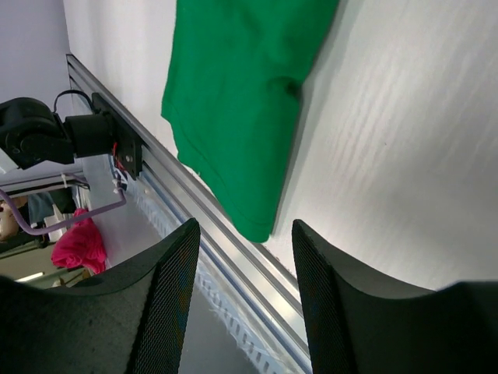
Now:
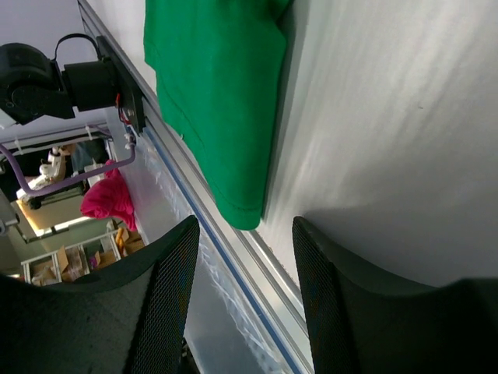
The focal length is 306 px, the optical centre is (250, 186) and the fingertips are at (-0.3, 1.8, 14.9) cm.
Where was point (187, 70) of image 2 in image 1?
[212, 123]
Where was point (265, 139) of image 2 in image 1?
[281, 171]
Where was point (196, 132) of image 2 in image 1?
[215, 169]
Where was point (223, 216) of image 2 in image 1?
[239, 231]
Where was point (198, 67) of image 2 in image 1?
[226, 121]
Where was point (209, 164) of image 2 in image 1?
[228, 192]
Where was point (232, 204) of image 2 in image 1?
[250, 220]
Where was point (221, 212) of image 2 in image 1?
[237, 228]
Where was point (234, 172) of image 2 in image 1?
[257, 195]
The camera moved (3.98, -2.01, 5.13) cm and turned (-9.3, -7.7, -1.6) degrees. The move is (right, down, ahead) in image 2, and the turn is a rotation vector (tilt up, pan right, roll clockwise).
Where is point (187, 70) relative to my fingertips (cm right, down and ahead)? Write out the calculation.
In image 1: (212, 123)
Lens distortion: small
With the camera's turn undone = (212, 123) rotated by (9.3, 7.7, 1.6) degrees = (255, 69)
Disparity in x = 255 - 187 = 68 px
Pixels from centre = 255 - 250 = 5 px
Depth = (focal length * move right - pixels from centre * move ahead) / disparity = (306 * 3.98 - 5 * 5.13) / 68 = (1217.88 - 25.65) / 68 = 1192.23 / 68 = 17.5 cm
Right of the camera = (x - centre x) * depth / focal length = (187 - 250) * 17.5 / 306 = -3.6 cm
Down from the camera = (y - centre y) * depth / focal length = (70 - 186) * 17.5 / 306 = -6.6 cm
From the fingertips = (right, down, depth) - fingertips = (-3.6, -6.6, 17.5) - (-0.3, 1.8, 14.9) = (-3.3, -8.4, 2.6) cm
If I closed now, would that point be between the fingertips? no
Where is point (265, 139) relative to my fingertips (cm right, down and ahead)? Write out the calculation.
In image 1: (281, 171)
Lens distortion: small
With the camera's turn undone = (281, 171) rotated by (9.3, 7.7, 1.6) degrees = (326, 121)
Disparity in x = 326 - 265 = 61 px
Pixels from centre = 326 - 250 = 76 px
Depth = (focal length * move right - pixels from centre * move ahead) / disparity = (306 * 3.98 - 76 * 5.13) / 61 = (1217.88 - 389.88) / 61 = 828 / 61 = 13.6 cm
Right of the camera = (x - centre x) * depth / focal length = (265 - 250) * 13.6 / 306 = 0.7 cm
Down from the camera = (y - centre y) * depth / focal length = (139 - 186) * 13.6 / 306 = -2.1 cm
From the fingertips = (right, down, depth) - fingertips = (0.7, -2.1, 13.6) - (-0.3, 1.8, 14.9) = (1.0, -3.9, -1.3) cm
If I closed now, would that point be between the fingertips? no
